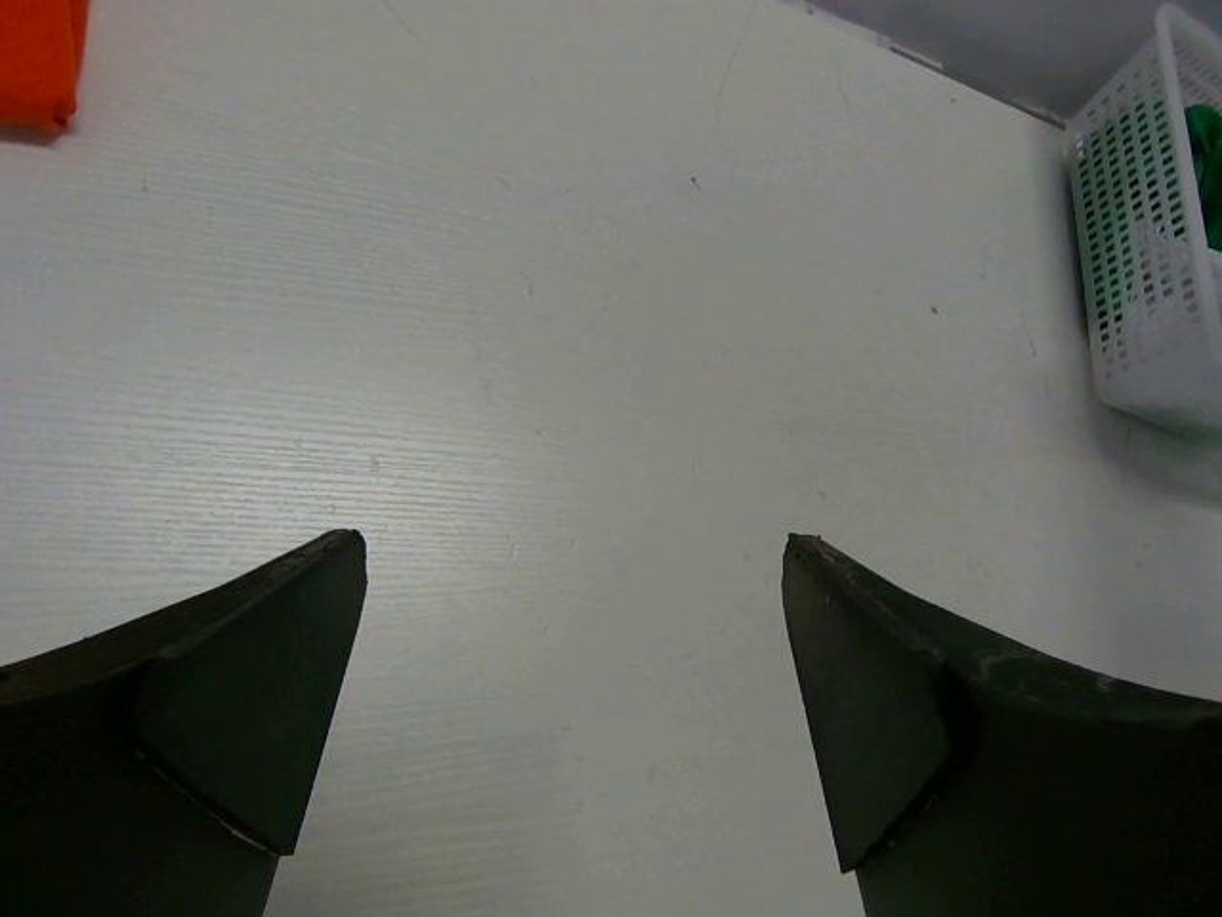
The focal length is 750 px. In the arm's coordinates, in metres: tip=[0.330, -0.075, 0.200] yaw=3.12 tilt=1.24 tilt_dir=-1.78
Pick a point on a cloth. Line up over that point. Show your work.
Cloth: pixel (41, 29)
Where the gripper would land: (365, 626)
Error right in the picture ≈ -0.146 m
Error up in the picture ≈ 0.208 m
Picture right, in the arm's axes = (cos(yaw), sin(yaw)) = (cos(3.12), sin(3.12)) = (-1.000, 0.022)
Picture up, in the arm's axes = (-sin(yaw), cos(yaw)) = (-0.022, -1.000)
Move = error right × picture right + error up × picture up = -0.146 × (-1.000, 0.022) + 0.208 × (-0.022, -1.000) = (0.141, -0.211) m
New position = tip + move = (0.330, -0.075) + (0.141, -0.211) = (0.471, -0.286) m
Distance to move = √(0.141² + (-0.211)²) = 0.254 m
Lined up before the move (within 0.02 m)? 0.254 ≥ 0.02, so no
